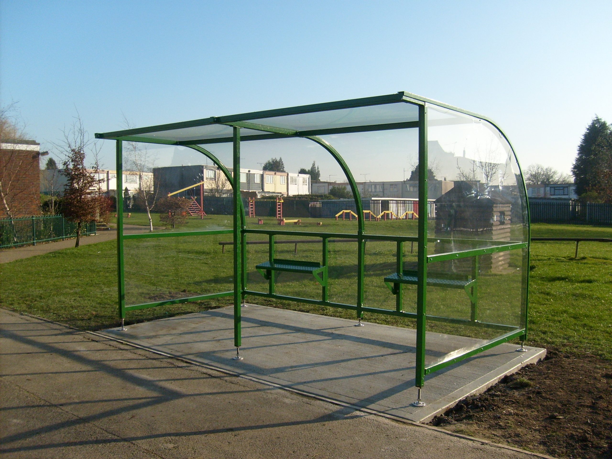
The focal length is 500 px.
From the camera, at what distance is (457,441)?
3465 mm

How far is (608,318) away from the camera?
7.06m

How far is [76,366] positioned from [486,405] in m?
4.03

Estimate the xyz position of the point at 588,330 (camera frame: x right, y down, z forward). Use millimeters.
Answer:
(3645, 1307, 6426)

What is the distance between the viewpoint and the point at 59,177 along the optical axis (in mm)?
40969

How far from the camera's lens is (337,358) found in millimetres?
5371

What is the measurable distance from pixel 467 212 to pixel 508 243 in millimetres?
812

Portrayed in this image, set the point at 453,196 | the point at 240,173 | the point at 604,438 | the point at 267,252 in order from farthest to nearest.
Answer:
the point at 267,252 → the point at 240,173 → the point at 453,196 → the point at 604,438

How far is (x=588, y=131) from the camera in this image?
48.2m

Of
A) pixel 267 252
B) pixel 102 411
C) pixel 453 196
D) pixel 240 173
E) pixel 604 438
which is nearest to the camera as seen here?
pixel 604 438

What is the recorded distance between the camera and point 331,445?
11.3ft

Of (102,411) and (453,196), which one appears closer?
(102,411)

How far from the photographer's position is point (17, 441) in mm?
3568

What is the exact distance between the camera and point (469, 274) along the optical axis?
16.9 ft

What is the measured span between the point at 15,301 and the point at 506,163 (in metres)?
8.12

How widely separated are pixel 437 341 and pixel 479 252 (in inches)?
39.0

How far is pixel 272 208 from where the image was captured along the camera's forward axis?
7766 mm

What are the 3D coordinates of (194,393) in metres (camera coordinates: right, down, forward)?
(-0.99, 1.46, 4.44)

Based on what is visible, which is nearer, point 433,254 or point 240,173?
point 433,254

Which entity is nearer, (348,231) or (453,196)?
(453,196)

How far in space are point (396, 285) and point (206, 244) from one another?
363 cm

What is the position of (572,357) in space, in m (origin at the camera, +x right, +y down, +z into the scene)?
(2.87, 1.38, 5.37)

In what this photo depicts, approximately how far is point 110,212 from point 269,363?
18.9 m
